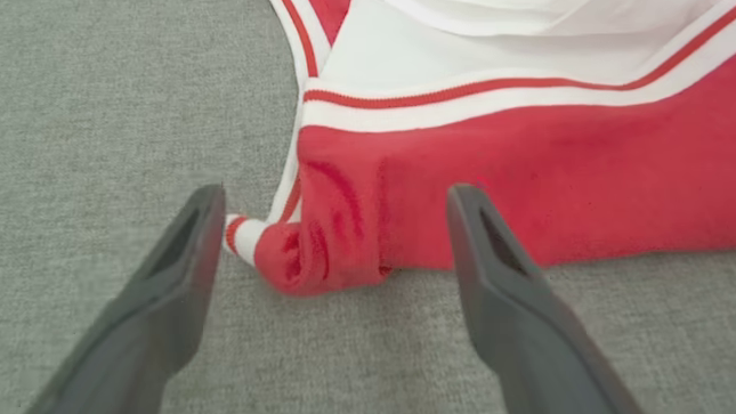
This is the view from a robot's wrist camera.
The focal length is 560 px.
> For this image, is the surface at x=43, y=363 less than 300 millimeters away from the camera?
1) No
2) Yes
2) Yes
> Let me check the distance from the surface at x=144, y=145 to the surface at x=458, y=345.
1) 110 millimeters
2) 74 millimeters
1) 110 millimeters
> the depth at the surface at x=535, y=310?
1) 39 millimeters
2) 79 millimeters
2) 79 millimeters
> How far are the surface at x=27, y=140 and the surface at x=535, y=310 from each other?
1) 1305 millimeters
2) 328 millimeters
3) 164 millimeters
4) 654 millimeters
3) 164 millimeters
> What's the z-distance of the surface at x=258, y=0 from the camera?
1) 148 millimeters
2) 102 millimeters
3) 216 millimeters
3) 216 millimeters
> What's the depth of the surface at x=27, y=140 in this frame?
1) 170 millimeters
2) 41 millimeters
3) 20 millimeters
4) 83 millimeters
1) 170 millimeters
> Tell me which of the surface at x=458, y=345 and the surface at x=144, y=145 sits nearer to the lens.
1) the surface at x=144, y=145
2) the surface at x=458, y=345
2) the surface at x=458, y=345
